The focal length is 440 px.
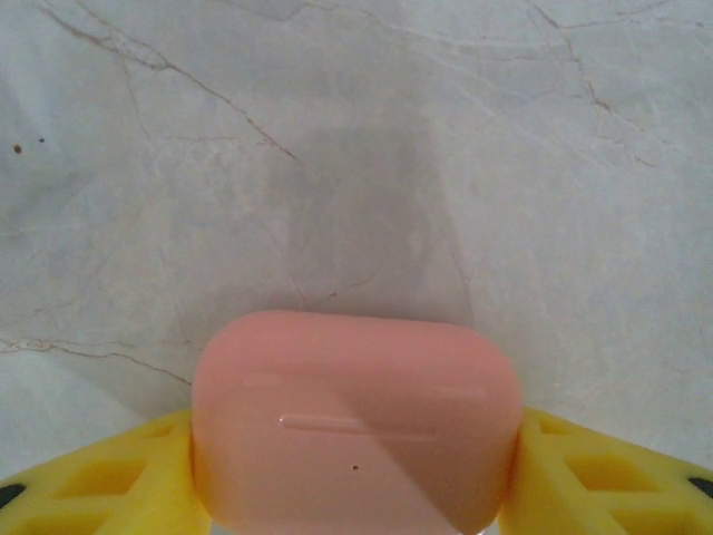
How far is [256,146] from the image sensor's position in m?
0.09

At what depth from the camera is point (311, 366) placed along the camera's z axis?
0.07 meters

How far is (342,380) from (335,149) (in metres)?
0.04

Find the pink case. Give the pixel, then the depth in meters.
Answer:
(357, 424), 0.071 meters

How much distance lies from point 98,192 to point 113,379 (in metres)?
0.04

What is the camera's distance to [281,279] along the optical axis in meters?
0.09

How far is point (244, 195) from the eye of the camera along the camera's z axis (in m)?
0.09

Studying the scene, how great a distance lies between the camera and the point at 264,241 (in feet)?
0.29

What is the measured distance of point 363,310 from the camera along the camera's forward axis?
0.299 feet

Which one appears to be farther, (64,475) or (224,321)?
(224,321)

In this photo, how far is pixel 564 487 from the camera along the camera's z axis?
0.06 metres

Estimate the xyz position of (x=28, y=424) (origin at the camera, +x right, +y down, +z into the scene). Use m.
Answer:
(-0.070, 0.034, 0.094)

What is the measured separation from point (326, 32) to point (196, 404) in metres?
0.07

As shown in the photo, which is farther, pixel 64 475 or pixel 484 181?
pixel 484 181

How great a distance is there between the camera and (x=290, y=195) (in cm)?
8.6

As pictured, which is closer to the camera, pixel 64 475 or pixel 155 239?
pixel 64 475

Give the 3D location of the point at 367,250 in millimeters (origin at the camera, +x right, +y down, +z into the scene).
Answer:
(3, -4, 89)

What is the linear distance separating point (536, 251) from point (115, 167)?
8.6 cm
